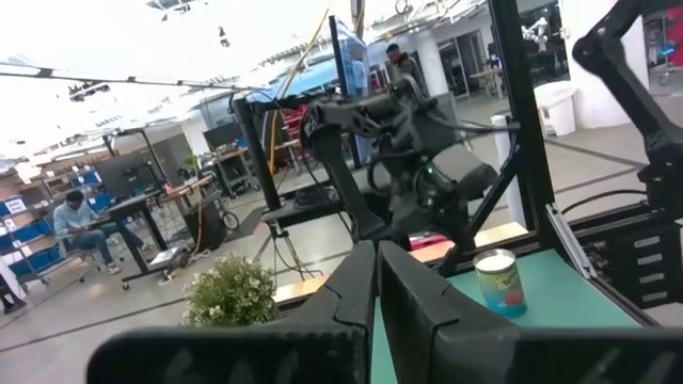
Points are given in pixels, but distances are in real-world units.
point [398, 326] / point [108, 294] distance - 495 centimeters.
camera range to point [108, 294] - 401 centimeters.
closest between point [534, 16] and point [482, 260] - Point [482, 260].
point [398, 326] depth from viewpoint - 8 centimeters.
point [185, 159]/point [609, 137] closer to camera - Point [609, 137].
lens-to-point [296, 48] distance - 462 centimeters.
